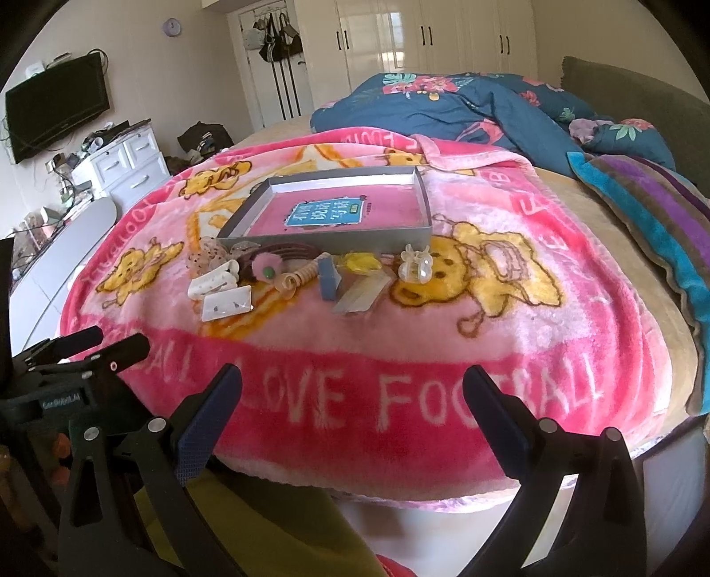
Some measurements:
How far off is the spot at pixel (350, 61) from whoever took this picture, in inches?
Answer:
75.7 inches.
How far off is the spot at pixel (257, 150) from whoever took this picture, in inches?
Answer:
30.2 inches.
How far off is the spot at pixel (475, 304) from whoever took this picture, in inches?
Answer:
10.1 inches.
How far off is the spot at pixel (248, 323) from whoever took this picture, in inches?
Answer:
11.1 inches.
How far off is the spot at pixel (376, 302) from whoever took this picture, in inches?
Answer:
11.2 inches.
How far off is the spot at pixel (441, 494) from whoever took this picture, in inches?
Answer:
7.0 inches.
